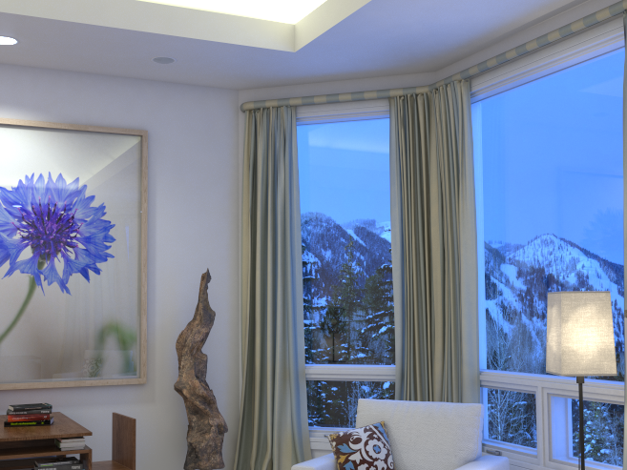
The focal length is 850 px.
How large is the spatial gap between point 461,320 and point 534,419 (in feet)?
2.16

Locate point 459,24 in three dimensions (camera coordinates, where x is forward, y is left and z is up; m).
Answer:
(4.06, -0.70, 1.01)

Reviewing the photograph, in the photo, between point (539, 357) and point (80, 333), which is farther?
point (80, 333)

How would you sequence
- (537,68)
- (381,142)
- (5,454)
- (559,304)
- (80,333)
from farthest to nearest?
(381,142), (80,333), (537,68), (5,454), (559,304)

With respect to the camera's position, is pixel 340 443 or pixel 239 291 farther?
pixel 239 291

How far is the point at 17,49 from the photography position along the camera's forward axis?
4377 millimetres

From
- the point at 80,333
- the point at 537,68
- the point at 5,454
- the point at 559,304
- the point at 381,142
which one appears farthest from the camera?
the point at 381,142

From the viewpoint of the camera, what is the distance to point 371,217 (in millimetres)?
4975

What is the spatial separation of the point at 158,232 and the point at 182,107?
0.77 meters

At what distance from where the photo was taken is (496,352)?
4387 millimetres

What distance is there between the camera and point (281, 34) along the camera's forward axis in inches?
175

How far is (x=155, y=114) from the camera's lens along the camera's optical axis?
498 centimetres

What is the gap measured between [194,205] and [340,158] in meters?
0.91

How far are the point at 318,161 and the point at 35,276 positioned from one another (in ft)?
5.77

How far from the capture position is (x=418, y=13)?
392 cm

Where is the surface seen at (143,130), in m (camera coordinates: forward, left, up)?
(4.94, 0.99, 0.61)

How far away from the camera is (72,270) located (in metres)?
4.68

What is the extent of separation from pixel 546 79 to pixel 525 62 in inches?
5.2

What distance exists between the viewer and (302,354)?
4.95m

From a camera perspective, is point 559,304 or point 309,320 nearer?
point 559,304

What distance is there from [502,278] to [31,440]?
96.0 inches

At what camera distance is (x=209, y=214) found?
16.6 feet

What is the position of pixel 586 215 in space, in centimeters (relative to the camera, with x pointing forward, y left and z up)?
(385, -124, 9)
